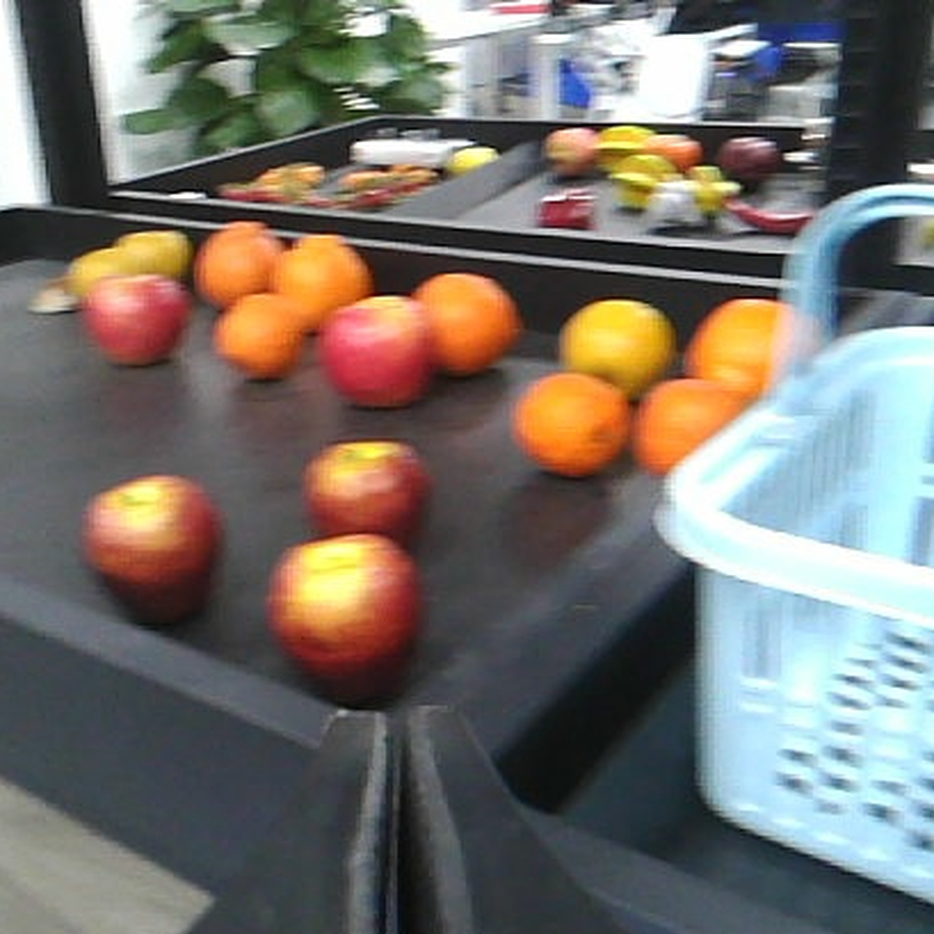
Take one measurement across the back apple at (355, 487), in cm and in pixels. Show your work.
Physical size: about 7.2 cm
Endpoints: (304, 483), (425, 494)
Apparent size = sqrt((425 - 304)^2 + (494 - 483)^2) = 121 px
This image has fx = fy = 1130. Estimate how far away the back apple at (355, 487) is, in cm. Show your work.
Distance = focal length * physical size / apparent size = 1130 * 7.2 / 121 = 67.2 cm
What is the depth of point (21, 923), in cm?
85.8
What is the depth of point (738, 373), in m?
0.846
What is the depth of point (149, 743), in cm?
50.5
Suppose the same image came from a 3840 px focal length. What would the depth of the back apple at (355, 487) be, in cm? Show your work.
Distance = focal length * physical size / apparent size = 3840 * 7.2 / 121 = 228.5 cm
